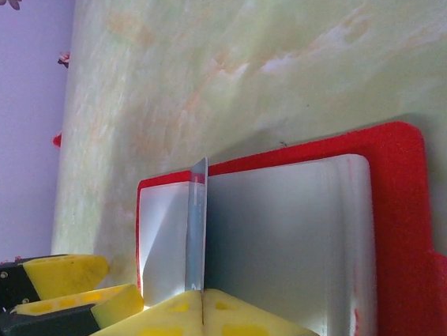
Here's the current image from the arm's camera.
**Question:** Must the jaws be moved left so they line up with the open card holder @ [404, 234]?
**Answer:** No.

